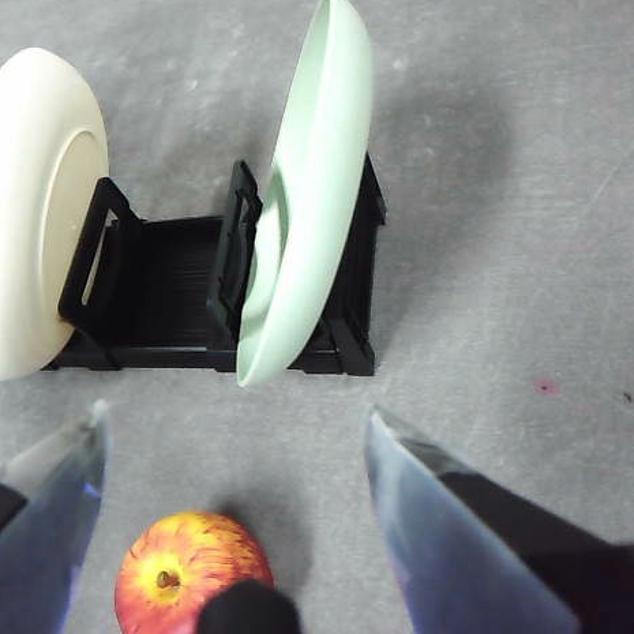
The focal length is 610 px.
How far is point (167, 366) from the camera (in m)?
0.413
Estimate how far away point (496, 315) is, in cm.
34.6
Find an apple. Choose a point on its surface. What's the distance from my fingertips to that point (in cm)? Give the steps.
Where the fingertips would meet: pixel (238, 423), depth ≈ 13.4 cm
Apple: pixel (188, 580), depth ≈ 27.8 cm
Forward = object depth − fingertip depth = 27.8 − 13.4 = 14.4 cm
Right of the fingertips ≈ -2.2 cm
Down from the fingertips ≈ 9.8 cm
Total distance = √(forward² + right² + down²) = √(14.4² + (-2.2)² + 9.8²) = 17.6 cm
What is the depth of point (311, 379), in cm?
37.2
